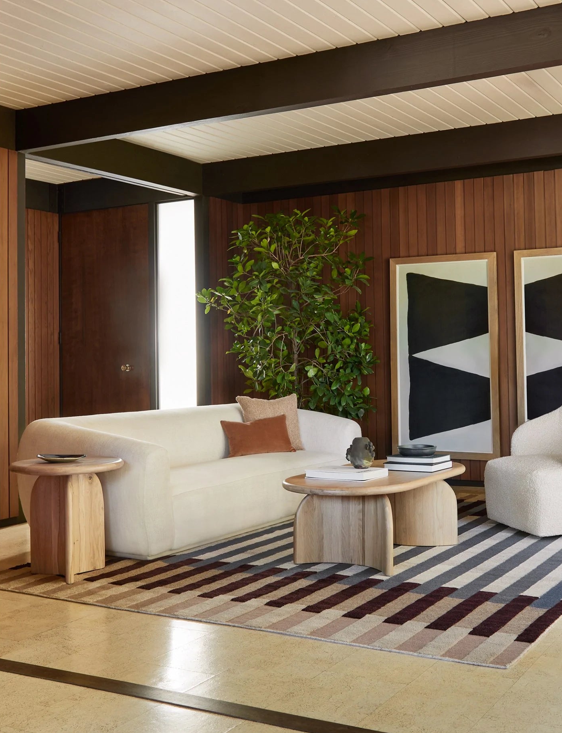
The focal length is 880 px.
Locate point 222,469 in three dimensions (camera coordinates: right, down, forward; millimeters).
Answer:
(-351, 623, 5337)

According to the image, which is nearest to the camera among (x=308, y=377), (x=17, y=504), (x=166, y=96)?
(x=166, y=96)

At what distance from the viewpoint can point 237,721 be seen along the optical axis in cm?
256

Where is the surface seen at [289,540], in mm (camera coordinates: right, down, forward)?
(51, 1008, 5121)

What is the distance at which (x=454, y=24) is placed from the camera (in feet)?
13.5

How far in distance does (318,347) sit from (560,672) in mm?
4521

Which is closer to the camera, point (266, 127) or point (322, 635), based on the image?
point (322, 635)

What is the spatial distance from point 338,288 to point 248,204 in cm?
119

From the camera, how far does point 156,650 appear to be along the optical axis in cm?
320

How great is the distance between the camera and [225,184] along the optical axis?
727cm

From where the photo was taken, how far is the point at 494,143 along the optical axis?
6129mm

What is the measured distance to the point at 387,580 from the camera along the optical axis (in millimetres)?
4133

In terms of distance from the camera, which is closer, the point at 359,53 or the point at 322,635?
the point at 322,635

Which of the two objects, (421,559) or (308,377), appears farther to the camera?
(308,377)

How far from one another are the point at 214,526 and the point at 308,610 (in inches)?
56.3

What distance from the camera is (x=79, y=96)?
5.37 metres

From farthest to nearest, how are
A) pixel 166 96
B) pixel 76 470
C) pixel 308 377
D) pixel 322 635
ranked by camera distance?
pixel 308 377, pixel 166 96, pixel 76 470, pixel 322 635

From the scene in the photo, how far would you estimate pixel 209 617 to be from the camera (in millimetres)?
3596

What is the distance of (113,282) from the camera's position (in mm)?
7954

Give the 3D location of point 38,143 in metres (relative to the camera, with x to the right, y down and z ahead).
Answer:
(-1.55, -1.43, 5.63)

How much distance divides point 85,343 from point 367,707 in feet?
19.6

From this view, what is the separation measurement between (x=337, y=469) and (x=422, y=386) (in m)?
2.93

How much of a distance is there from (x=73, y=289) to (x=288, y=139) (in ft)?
9.31
